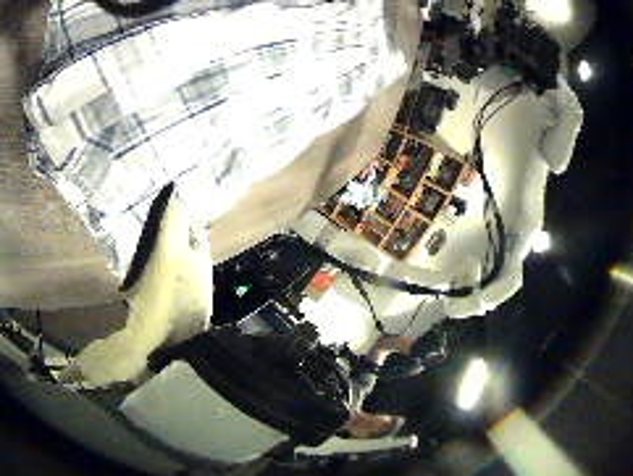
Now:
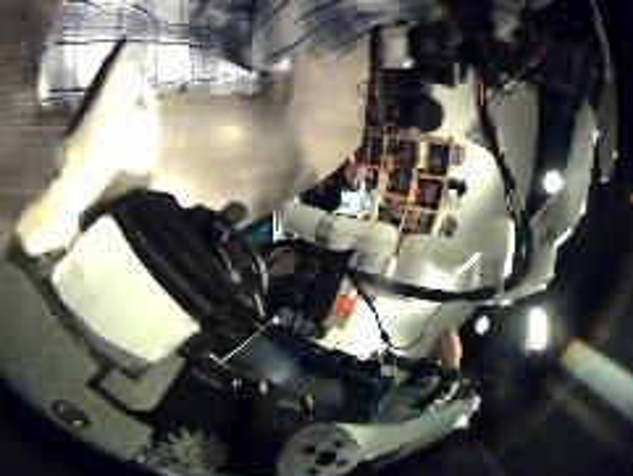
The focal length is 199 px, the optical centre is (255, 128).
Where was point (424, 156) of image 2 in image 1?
[436, 166]
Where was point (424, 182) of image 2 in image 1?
[428, 191]
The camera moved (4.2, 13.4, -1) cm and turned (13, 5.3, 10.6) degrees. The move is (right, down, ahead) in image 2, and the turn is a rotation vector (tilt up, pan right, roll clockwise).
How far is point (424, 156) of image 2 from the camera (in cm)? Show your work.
Match in image 1: (436, 166)
Lens distortion: too large to triangulate
Estimated depth ≈ 176.1 cm
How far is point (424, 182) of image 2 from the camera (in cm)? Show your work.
Match in image 1: (428, 191)
Lens distortion: too large to triangulate
Estimated depth ≈ 179.4 cm
